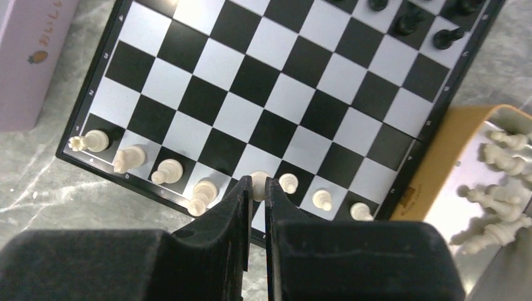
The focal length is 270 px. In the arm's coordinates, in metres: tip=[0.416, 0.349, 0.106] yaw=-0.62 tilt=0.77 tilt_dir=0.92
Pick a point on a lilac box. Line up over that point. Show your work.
Lilac box: pixel (25, 56)
Spot straight below the gripper: (261, 162)
Offset right in the image ≈ -0.175 m
Offset up in the image ≈ 0.083 m
Image right, in the arm's axes = (cos(yaw), sin(yaw)) = (cos(-0.62), sin(-0.62)) = (0.814, -0.581)
Image up, in the arm's axes = (-sin(yaw), cos(yaw)) = (0.581, 0.814)
Move = offset right × image right + offset up × image up = -0.175 × (0.814, -0.581) + 0.083 × (0.581, 0.814) = (-0.094, 0.169) m
Goal = tip + move = (0.416, 0.349) + (-0.094, 0.169) = (0.322, 0.518) m
Length of the move = √((-0.094)² + 0.169²) = 0.193 m
Already lined up (within 0.02 m)? 0.193 ≥ 0.02, so no
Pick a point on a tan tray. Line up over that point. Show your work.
Tan tray: pixel (458, 125)
Spot straight below the gripper: (261, 162)
Offset right in the image ≈ 0.158 m
Offset up in the image ≈ 0.030 m
Image right, in the arm's axes = (cos(yaw), sin(yaw)) = (cos(-0.62), sin(-0.62)) = (0.814, -0.581)
Image up, in the arm's axes = (-sin(yaw), cos(yaw)) = (0.581, 0.814)
Move = offset right × image right + offset up × image up = 0.158 × (0.814, -0.581) + 0.030 × (0.581, 0.814) = (0.146, -0.067) m
Goal = tip + move = (0.416, 0.349) + (0.146, -0.067) = (0.562, 0.282) m
Length of the move = √(0.146² + (-0.067)²) = 0.161 m
Already lined up (within 0.02 m)? 0.161 ≥ 0.02, so no
